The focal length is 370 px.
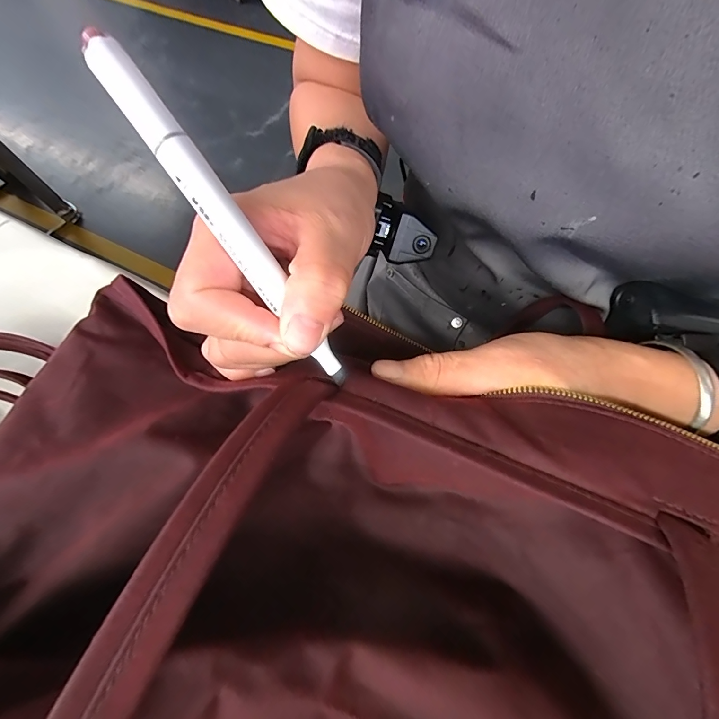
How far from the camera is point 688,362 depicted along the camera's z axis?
17.7cm

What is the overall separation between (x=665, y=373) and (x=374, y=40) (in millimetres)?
203

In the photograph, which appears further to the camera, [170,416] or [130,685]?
[170,416]

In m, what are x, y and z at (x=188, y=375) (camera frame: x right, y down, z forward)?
(-0.081, 0.008, 0.178)

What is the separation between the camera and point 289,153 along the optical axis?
4.675ft

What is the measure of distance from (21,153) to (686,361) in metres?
2.329

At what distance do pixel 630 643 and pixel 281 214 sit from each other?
0.673 feet

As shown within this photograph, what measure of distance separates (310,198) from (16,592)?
186mm

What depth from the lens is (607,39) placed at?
0.125 metres

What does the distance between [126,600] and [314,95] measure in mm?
329

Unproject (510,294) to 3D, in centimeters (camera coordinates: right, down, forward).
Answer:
(10.1, -4.3, 25.0)

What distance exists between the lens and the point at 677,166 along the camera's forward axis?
0.427ft

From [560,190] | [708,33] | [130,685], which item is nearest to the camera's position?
[130,685]

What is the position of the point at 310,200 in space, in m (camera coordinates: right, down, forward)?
(-0.020, -0.063, 0.149)

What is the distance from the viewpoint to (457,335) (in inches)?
12.41

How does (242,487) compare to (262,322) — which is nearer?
(242,487)

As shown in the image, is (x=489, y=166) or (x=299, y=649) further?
(x=489, y=166)

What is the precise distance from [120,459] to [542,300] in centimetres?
25.1

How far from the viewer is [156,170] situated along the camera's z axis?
55.50 inches

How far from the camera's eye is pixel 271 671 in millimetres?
110

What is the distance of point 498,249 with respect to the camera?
23.2 centimetres

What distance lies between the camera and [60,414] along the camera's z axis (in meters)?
0.169

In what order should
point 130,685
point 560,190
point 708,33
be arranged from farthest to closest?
point 560,190, point 708,33, point 130,685
